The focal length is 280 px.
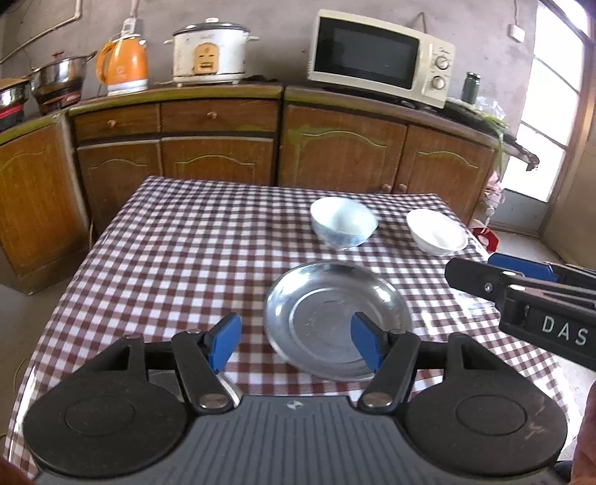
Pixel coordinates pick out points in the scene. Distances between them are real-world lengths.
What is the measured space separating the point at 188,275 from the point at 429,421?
441mm

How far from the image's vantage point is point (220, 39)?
667mm

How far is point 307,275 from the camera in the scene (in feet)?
1.445

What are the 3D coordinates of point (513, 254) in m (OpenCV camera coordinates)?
(1.460, 0.007, 1.450)

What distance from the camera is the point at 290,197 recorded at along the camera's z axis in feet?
2.264

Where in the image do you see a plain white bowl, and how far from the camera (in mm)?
(436, 231), 606 mm

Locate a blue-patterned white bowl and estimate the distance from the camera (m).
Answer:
(342, 222), 0.572 m

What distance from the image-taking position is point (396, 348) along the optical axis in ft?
0.286

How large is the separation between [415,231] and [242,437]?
559 mm

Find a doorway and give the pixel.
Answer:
(551, 112)

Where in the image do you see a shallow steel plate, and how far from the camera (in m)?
(336,321), 0.395 m

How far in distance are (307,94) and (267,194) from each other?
0.316m

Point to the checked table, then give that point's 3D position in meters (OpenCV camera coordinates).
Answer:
[186, 243], at (-0.209, -0.020, 0.500)

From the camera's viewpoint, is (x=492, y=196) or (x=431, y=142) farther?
(x=492, y=196)

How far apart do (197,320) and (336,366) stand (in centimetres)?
20.4

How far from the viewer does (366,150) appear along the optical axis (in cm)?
79.3

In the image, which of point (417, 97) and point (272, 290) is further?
point (417, 97)

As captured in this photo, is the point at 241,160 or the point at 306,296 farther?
the point at 241,160

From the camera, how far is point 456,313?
1.404ft

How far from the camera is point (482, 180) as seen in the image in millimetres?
834

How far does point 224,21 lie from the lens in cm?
86.8

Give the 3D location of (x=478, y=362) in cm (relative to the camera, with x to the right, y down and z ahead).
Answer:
(6.1, 3.7, 7.3)

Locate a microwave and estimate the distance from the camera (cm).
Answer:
[376,56], 67.1 cm
